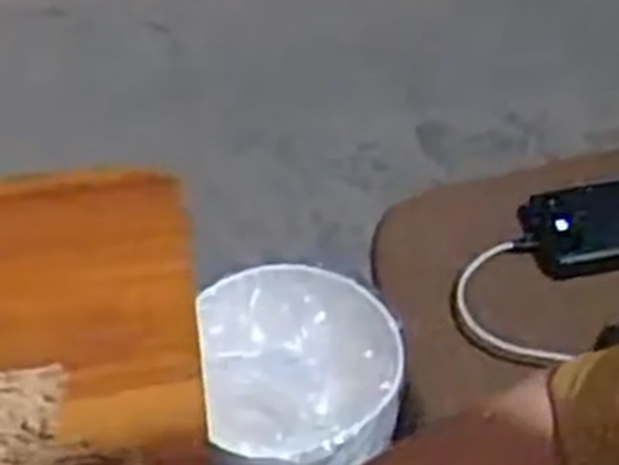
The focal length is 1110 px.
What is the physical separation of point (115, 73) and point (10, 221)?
44.89 inches

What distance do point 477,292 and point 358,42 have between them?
89.6 cm

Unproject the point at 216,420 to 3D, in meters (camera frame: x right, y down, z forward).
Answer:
(-0.063, 0.128, 0.750)

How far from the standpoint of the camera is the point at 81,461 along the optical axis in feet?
1.34

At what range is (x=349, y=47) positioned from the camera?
1672 mm

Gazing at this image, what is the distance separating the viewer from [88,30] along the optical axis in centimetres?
166.1

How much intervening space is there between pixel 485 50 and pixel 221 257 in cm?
54.6

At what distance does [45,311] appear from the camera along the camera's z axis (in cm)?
50.0

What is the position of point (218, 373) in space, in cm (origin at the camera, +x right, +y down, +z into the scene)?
(-6.4, 9.9, 77.9)

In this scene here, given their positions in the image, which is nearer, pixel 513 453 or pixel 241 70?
pixel 513 453

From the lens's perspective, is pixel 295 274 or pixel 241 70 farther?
pixel 241 70

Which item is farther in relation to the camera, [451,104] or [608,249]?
[451,104]

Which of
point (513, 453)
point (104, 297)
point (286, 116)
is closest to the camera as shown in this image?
point (513, 453)

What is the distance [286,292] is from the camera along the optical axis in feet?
2.79

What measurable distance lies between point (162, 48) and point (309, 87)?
23.1 centimetres

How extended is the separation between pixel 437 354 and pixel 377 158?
738 mm

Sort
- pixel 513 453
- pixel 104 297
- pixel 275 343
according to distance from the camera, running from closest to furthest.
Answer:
pixel 513 453
pixel 104 297
pixel 275 343

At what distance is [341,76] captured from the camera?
5.369 feet

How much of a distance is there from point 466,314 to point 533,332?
0.05m

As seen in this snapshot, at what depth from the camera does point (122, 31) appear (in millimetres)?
1671

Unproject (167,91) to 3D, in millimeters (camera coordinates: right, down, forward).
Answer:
(-207, -205, 1609)

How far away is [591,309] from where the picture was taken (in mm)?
864

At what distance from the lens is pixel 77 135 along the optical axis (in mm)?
1683
